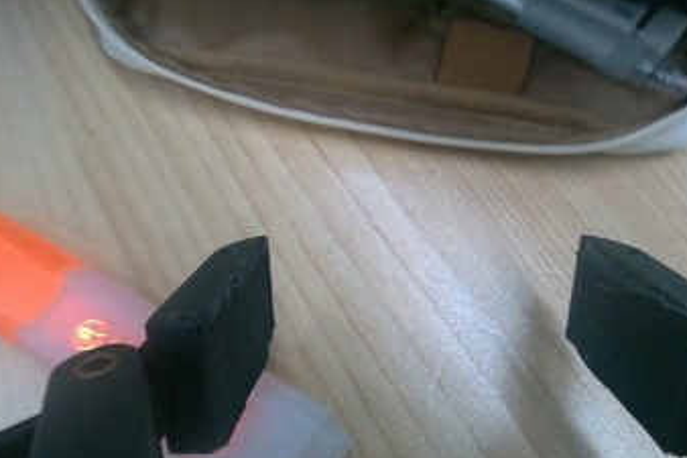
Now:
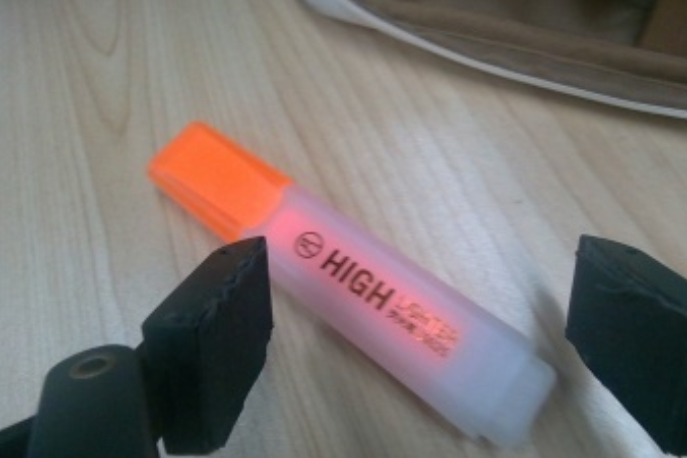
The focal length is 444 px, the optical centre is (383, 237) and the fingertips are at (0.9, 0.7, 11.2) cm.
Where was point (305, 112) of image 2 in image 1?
[110, 178]
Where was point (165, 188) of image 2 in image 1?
out of view
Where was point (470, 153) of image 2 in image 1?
[281, 204]
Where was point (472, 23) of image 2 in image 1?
[274, 67]
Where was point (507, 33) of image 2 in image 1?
[308, 76]
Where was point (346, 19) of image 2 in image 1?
[148, 72]
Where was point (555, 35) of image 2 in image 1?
[355, 74]
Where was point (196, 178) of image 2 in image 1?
out of view
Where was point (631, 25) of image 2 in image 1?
[431, 58]
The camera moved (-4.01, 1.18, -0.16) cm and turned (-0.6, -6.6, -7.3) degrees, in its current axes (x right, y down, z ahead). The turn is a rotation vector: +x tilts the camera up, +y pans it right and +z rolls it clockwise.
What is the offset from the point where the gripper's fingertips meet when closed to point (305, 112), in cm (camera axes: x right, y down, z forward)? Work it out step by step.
In image 1: (110, 178)
Lens distortion: small
With the camera's turn undone = (110, 178) rotated by (0.6, 6.6, 7.3) degrees = (185, 148)
Disparity in x = 185 - 305 = -120 px
Pixels from centre = 185 - 383 = -198 px
Depth = (focal length * move right - pixels from centre * move ahead) / disparity = (444 * (-4.01) - (-198) * (-0.16)) / (-120) = (-1780.44 - 31.68) / (-120) = -1812.12 / (-120) = 15.1 cm
Right of the camera = (x - centre x) * depth / focal length = (305 - 383) * 15.1 / 444 = -2.7 cm
Down from the camera = (y - centre y) * depth / focal length = (112 - 237) * 15.1 / 444 = -4.3 cm
From the fingertips = (right, down, depth) - fingertips = (-2.7, -4.3, 15.1) - (0.9, 0.7, 11.2) = (-3.6, -5.0, 3.9) cm
If I closed now, would that point be between the fingertips? no
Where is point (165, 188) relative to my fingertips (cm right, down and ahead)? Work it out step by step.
In image 1: out of view, so can't triangulate
Estimated depth: about 13.0 cm
Right of the camera = (x - centre x) * depth / focal length = (165 - 383) * 13.0 / 444 = -6.4 cm
Down from the camera = (y - centre y) * depth / focal length = (188 - 237) * 13.0 / 444 = -1.4 cm
From the fingertips = (right, down, depth) - fingertips = (-6.4, -1.4, 13.0) - (0.9, 0.7, 11.2) = (-7.3, -2.1, 1.8) cm
If I closed now, would that point be between the fingertips? no
